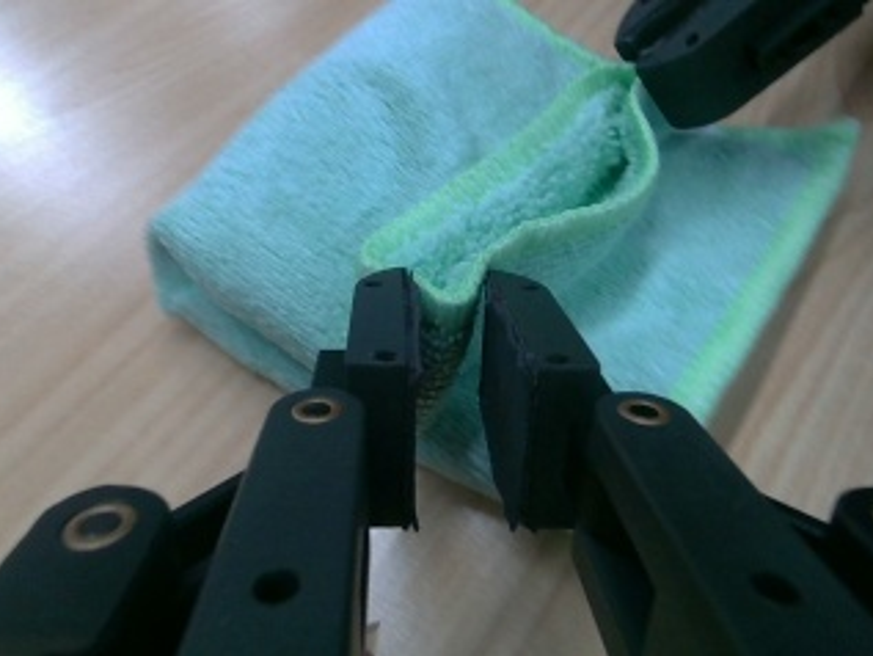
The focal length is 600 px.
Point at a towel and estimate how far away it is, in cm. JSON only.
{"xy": [466, 150], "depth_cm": 13.2}
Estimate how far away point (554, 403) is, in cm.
7.7
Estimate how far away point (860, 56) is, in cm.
18.1
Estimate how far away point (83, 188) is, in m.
0.192
